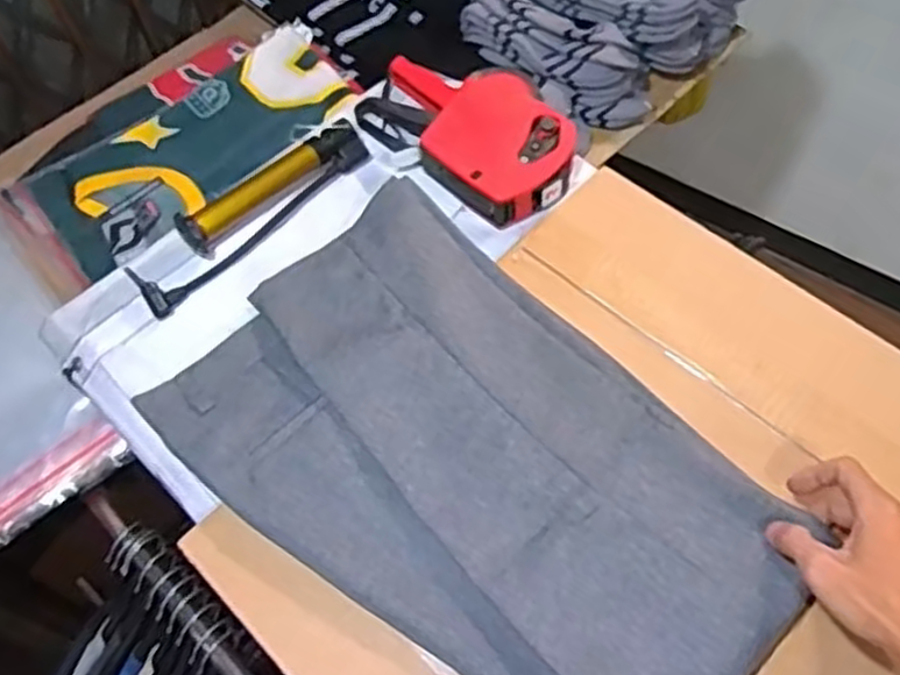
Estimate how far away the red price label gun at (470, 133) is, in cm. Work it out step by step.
Endpoints: (398, 56), (555, 203)
Actual size ≈ 20.9 cm
Apparent size = √((555 − 398)² + (203 − 56)²) = 215 px
Focal length ≈ 840 px
Depth = focal length × actual size ÷ apparent size = 840 × 20.9 ÷ 215 = 81.7 cm
